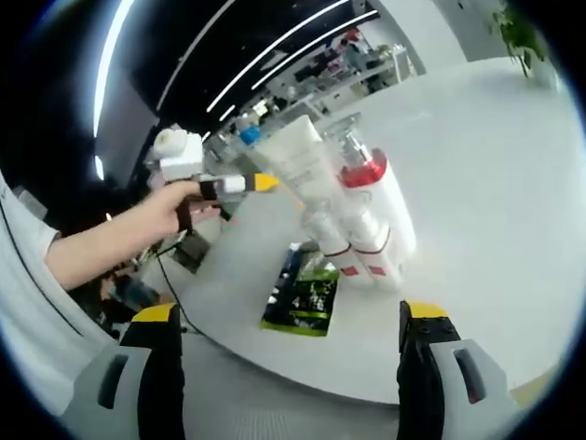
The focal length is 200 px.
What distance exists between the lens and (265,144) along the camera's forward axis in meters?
0.167

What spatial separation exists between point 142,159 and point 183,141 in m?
0.584

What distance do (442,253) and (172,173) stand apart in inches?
13.87

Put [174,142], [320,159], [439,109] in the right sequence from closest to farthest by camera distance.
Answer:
[320,159] < [174,142] < [439,109]

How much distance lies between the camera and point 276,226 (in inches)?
18.37

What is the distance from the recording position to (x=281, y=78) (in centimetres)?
373.6

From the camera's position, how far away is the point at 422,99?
0.463 metres

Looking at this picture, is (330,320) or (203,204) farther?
(203,204)

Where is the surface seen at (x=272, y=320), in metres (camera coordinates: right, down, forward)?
(-0.029, 0.146, 0.262)

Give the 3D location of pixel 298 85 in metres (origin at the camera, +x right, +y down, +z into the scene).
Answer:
(0.144, -3.088, 3.773)

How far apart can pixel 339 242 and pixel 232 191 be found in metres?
0.184

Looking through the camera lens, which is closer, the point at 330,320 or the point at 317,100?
the point at 330,320

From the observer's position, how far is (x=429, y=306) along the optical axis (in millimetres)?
81

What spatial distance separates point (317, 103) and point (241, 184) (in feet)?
7.827

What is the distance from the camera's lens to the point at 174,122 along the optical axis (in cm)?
368.5

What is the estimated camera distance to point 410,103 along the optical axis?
19.36 inches

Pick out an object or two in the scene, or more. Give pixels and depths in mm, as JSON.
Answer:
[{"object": "tall white tube", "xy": [299, 161], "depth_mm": 168}, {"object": "red collar", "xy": [361, 171], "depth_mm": 146}]

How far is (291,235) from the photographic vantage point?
0.401 metres
